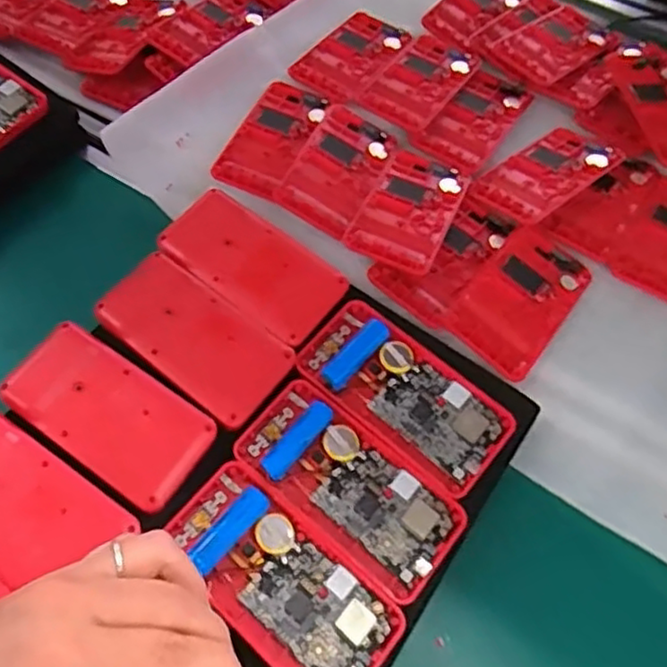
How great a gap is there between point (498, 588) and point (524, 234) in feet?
0.772

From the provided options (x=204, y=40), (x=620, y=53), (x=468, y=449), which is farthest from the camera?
(x=620, y=53)

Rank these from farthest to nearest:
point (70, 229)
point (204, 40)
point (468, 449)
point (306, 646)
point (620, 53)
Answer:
point (620, 53) > point (204, 40) > point (70, 229) > point (468, 449) > point (306, 646)

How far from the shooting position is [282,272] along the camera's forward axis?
0.435 metres

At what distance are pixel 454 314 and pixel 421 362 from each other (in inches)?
1.70

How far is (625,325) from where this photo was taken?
476 mm

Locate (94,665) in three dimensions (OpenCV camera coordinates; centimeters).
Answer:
(-8.8, 12.1, 25.1)

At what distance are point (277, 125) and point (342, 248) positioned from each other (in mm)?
123

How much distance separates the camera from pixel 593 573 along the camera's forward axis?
15.60 inches

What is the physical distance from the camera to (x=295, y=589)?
361mm

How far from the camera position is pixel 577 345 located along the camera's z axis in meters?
0.463

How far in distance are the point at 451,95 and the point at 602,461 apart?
1.016ft

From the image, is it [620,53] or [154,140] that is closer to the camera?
[154,140]

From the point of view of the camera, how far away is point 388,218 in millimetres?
484

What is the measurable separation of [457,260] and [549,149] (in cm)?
14.8

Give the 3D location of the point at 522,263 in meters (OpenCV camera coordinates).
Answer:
(0.127, -0.049, 0.477)

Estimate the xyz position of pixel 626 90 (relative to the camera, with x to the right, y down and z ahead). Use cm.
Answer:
(23.8, -20.0, 56.8)

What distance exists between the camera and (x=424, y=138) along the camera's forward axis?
0.537 m

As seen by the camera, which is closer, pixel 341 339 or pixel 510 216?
pixel 341 339

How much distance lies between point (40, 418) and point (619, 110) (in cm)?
49.8

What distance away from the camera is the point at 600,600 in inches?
15.44

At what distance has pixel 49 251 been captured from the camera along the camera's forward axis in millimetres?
476
